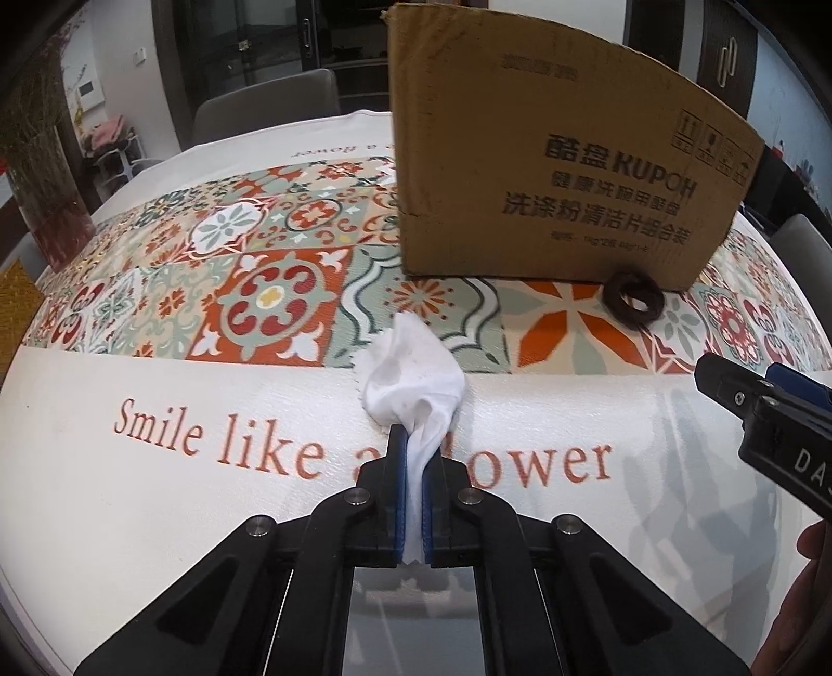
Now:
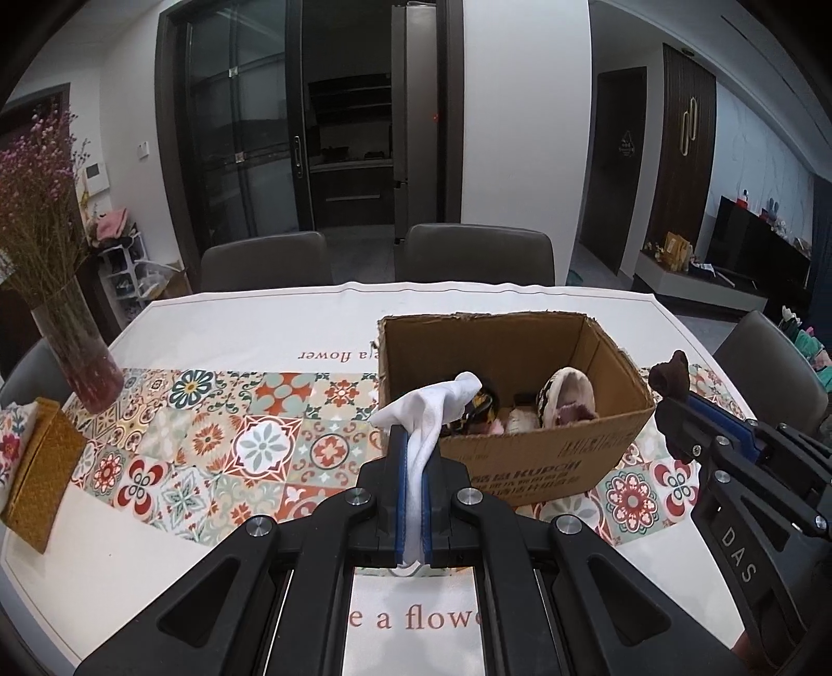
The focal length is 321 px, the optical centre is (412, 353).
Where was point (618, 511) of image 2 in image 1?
[722, 331]
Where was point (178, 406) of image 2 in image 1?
[142, 225]
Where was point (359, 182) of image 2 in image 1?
[373, 79]
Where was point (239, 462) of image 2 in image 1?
[191, 246]
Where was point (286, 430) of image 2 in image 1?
[260, 206]
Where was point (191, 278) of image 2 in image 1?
hidden
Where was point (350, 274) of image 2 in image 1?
hidden
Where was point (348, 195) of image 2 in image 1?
[361, 92]
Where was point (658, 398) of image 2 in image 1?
[724, 243]
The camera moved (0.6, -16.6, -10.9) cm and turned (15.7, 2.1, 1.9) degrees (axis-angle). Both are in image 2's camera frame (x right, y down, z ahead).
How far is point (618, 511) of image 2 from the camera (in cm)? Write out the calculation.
Match in image 1: (722, 331)
Lens distortion: too large to triangulate
Depth by eye ≈ 28.6 cm
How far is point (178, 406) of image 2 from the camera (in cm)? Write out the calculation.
Match in image 1: (142, 225)
Lens distortion: too large to triangulate
Depth by eye ≈ 41.9 cm
